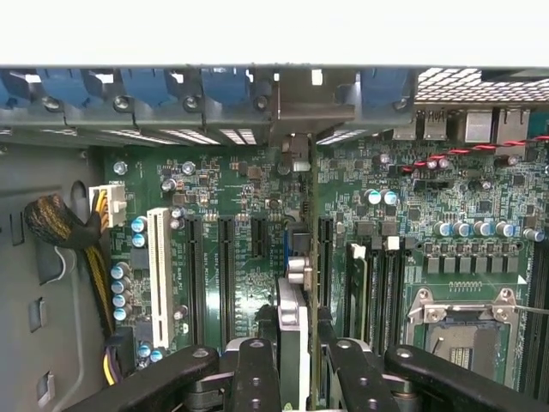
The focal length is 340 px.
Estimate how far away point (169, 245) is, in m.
0.211
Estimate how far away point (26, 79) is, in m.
0.092
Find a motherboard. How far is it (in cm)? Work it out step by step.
Location: (433, 240)
Endpoints: (111, 247), (531, 265)
Size in pixels = √((531 - 111)² + (265 - 247)²) = 420 px
True size ≈ 27.5 cm
Depth = focal length · true size / size in pixels = 340 · 27.5 / 420 = 22.3 cm
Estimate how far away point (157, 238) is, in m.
0.203
